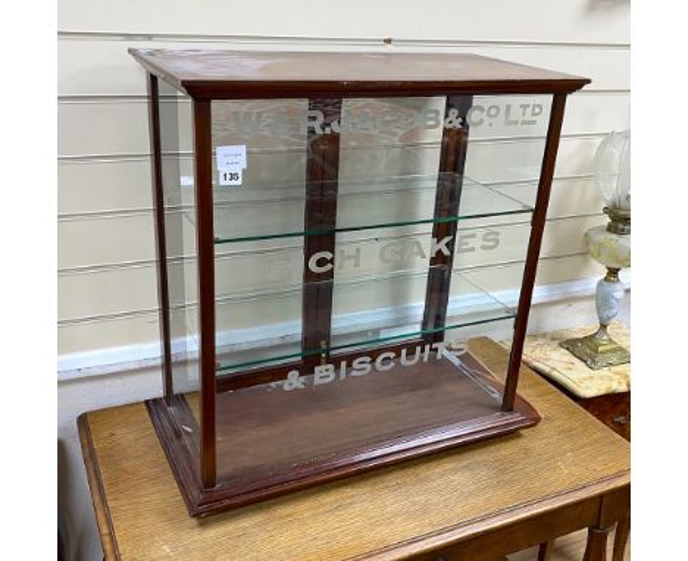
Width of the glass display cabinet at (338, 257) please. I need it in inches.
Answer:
About 26.3 in, judging by the image.
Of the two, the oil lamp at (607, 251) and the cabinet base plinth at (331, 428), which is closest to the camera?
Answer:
The cabinet base plinth is closer.
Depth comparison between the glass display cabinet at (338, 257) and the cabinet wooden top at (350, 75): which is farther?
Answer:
The farther one is the glass display cabinet.
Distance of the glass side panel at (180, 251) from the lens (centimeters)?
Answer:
Depth: 174.9 cm.
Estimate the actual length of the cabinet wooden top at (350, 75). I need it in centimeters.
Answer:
About 67.5 cm, I think.
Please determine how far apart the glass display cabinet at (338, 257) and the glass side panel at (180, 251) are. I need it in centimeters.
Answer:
About 26.9 cm, straight-line.
